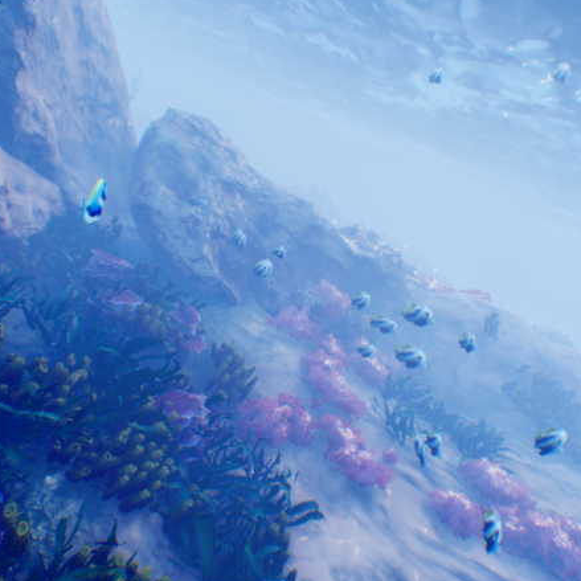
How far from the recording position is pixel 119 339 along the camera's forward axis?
8.44 meters

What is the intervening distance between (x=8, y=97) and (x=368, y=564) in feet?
37.7

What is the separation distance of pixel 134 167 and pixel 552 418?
17.5 m

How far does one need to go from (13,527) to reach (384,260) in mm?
14580

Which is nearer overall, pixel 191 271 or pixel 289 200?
pixel 191 271

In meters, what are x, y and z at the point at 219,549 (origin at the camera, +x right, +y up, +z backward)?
(-0.97, -3.46, -5.99)

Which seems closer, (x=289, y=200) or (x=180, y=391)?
(x=180, y=391)

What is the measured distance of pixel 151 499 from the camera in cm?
613

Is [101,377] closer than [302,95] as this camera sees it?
Yes

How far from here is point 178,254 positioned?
482 inches

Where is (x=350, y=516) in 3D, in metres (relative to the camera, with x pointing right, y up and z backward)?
(1.08, -4.09, -8.09)

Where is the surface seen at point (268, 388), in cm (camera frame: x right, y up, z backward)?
(-55, -231, -1039)

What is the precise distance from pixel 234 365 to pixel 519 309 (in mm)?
61800

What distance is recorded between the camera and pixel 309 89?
39519mm

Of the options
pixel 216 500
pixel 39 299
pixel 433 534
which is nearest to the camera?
pixel 216 500

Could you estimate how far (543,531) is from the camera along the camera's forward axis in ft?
29.8

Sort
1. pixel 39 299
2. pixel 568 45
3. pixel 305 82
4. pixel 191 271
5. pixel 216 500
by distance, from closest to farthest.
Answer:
pixel 216 500 < pixel 39 299 < pixel 191 271 < pixel 568 45 < pixel 305 82

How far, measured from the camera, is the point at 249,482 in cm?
743

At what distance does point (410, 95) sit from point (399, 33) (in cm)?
946

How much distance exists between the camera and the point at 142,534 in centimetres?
591

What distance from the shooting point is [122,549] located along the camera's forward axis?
5480 millimetres

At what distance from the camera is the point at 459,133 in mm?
31648

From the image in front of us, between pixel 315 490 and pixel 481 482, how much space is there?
188 inches
